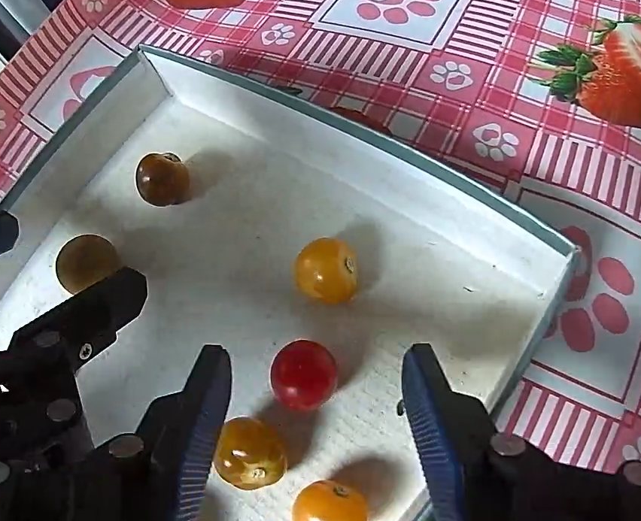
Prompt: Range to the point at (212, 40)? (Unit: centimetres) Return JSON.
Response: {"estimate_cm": 24}

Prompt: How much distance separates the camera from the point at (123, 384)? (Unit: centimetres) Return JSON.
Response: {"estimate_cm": 16}

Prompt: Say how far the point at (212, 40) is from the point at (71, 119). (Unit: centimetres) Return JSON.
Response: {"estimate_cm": 10}

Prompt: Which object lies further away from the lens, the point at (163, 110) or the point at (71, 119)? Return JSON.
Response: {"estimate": "point at (163, 110)"}

